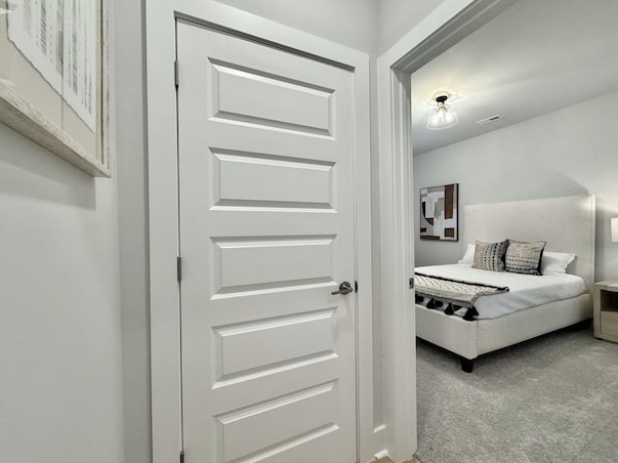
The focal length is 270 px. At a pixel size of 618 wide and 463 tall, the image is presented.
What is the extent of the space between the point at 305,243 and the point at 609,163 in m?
3.99

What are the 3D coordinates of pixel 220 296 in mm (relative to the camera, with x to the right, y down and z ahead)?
(-361, 269, 1130)

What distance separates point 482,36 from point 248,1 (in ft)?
6.25

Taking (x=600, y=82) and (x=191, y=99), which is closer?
(x=191, y=99)

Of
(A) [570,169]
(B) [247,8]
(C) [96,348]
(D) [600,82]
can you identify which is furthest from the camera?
(A) [570,169]

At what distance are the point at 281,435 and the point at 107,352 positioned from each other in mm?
826

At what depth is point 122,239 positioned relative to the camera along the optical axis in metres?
1.01

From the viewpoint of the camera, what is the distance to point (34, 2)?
1.40ft

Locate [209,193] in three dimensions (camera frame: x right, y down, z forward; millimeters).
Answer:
(-401, -154, 1124)

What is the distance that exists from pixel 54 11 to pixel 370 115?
49.0 inches

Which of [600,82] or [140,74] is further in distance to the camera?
[600,82]

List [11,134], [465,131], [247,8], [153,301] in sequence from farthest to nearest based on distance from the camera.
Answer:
[465,131] → [247,8] → [153,301] → [11,134]

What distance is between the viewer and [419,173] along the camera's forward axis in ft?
18.1

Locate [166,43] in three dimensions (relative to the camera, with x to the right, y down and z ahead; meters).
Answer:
(-0.53, -0.71, 1.06)

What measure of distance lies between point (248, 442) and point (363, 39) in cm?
201

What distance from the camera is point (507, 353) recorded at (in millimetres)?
2592

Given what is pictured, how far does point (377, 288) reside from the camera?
1.46m

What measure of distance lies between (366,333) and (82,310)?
117cm

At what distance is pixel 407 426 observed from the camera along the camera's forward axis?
1394 millimetres

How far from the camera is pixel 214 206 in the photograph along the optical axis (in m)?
1.13

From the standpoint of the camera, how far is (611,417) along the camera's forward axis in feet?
5.51

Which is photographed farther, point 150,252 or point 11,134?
point 150,252

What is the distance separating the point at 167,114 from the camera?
41.6 inches
